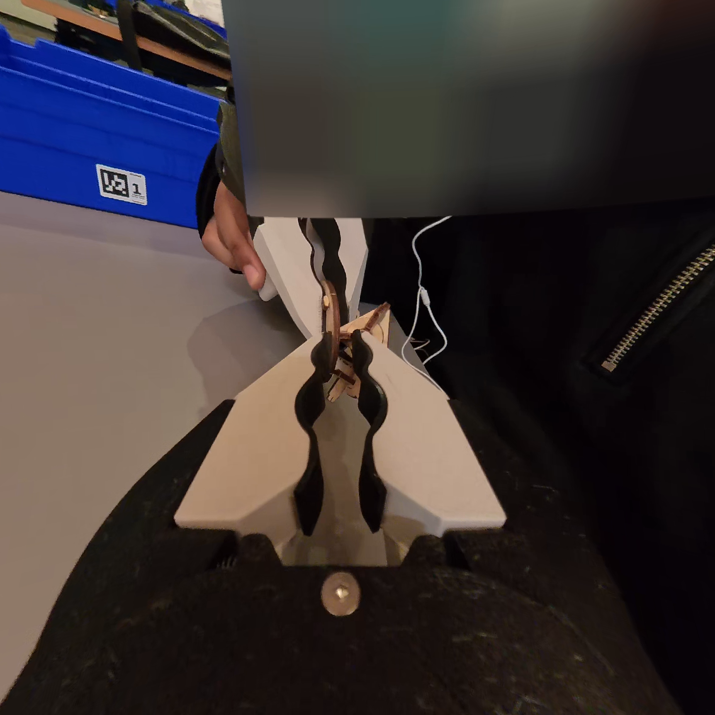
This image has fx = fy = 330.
Operator: Could you tell me how far apart the blue bin located at x=78, y=132 and the round wooden disc located at x=331, y=312 really are? [millimetres]
Robot: Looks like 320 mm.
Operator: How far does the blue bin located at x=78, y=132 lie from the point of view of this shot? [millimetres]
Robot: 288 mm, roughly.
Operator: Find the depth of the round wooden disc located at x=331, y=312. [millimetres]
Robot: It's 155 mm away.
